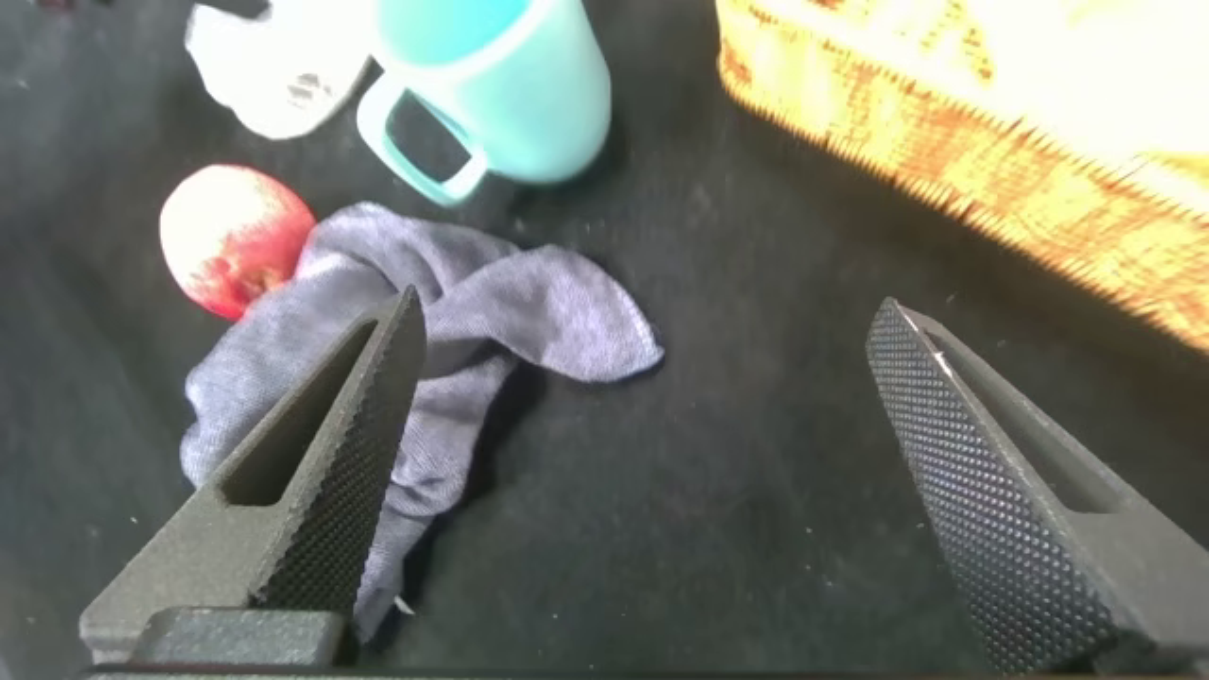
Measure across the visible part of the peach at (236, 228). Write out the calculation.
Physical span ≈ 6.6 cm
Endpoints: (180, 285), (281, 183)
Apparent span = √((281 - 180)² + (285 - 183)²) = 144 px
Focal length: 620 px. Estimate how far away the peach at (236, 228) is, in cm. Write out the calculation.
Depth = focal length × physical span / apparent span = 620 × 6.6 / 144 = 28.4 cm
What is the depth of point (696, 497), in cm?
24.5
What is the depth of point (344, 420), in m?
0.09
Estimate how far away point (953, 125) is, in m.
0.20
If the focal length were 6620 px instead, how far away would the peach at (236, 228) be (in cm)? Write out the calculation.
Depth = focal length × physical span / apparent span = 6620 × 6.6 / 144 = 303.4 cm
